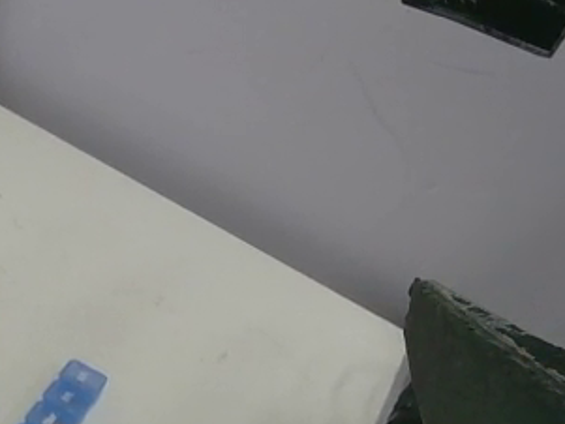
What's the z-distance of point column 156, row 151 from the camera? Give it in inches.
39.0 in.
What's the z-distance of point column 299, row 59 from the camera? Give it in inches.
34.3 in.
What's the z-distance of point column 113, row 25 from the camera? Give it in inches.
36.8 in.
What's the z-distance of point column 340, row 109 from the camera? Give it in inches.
34.6 in.
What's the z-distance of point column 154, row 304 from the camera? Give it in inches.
30.9 in.
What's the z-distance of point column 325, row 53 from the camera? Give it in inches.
33.7 in.
